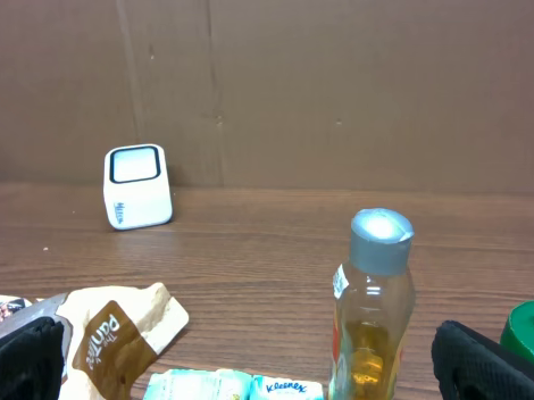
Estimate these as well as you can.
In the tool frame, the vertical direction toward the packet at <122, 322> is down.
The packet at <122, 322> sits 24 centimetres from the gripper's fingertips.
